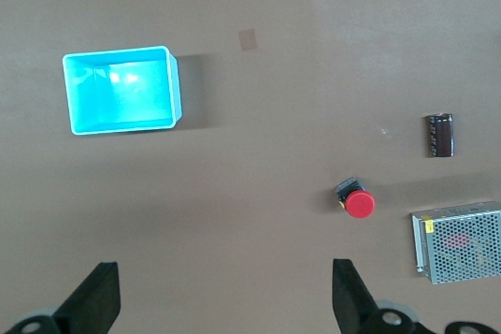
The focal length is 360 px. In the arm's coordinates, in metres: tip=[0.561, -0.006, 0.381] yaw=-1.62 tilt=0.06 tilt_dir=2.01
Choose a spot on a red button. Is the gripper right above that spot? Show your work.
Red button: at (357, 200)
Going straight down, the gripper lands at: (257, 143)
Offset right in the image ≈ 0.132 m
Offset up in the image ≈ -0.067 m
Image right, in the arm's axes = (cos(yaw), sin(yaw)) = (cos(-1.62), sin(-1.62)) = (-0.049, -0.999)
Image up, in the arm's axes = (-sin(yaw), cos(yaw)) = (0.999, -0.049)
Move = offset right * image right + offset up * image up = 0.132 * (-0.049, -0.999) + (-0.067) * (0.999, -0.049) = (-0.073, -0.129) m
Goal = tip + move = (0.561, -0.006) + (-0.073, -0.129) = (0.488, -0.135) m
Length of the move = sqrt((-0.073)^2 + (-0.129)^2) = 0.148 m
Lined up (within 0.02 m)? 0.148 >= 0.02, so no
